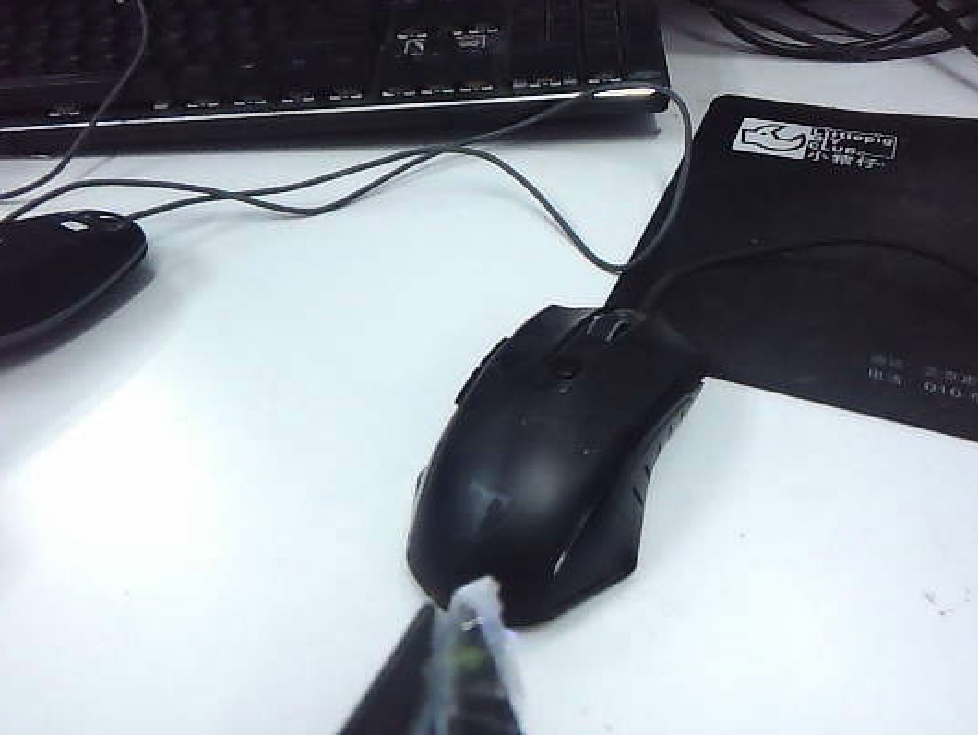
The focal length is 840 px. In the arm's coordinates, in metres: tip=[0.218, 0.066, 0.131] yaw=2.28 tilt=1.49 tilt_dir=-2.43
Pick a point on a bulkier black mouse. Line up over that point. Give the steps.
Bulkier black mouse: pixel (554, 455)
Spot straight below the gripper: below the picture
Gap right in the picture ≈ 0.010 m
Gap up in the picture ≈ 0.099 m
Picture right, in the arm's axes = (cos(yaw), sin(yaw)) = (cos(2.28), sin(2.28)) = (-0.651, 0.759)
Picture up, in the arm's axes = (-sin(yaw), cos(yaw)) = (-0.759, -0.651)
Move = gap right · picture right + gap up · picture up = 0.010 · (-0.651, 0.759) + 0.099 · (-0.759, -0.651) = (-0.082, -0.057) m
Goal = tip + move = (0.218, 0.066) + (-0.082, -0.057) = (0.136, 0.009) m
Length of the move = √((-0.082)² + (-0.057)²) = 0.100 m
Lined up to begin with (within 0.02 m)? 0.100 ≥ 0.02, so no
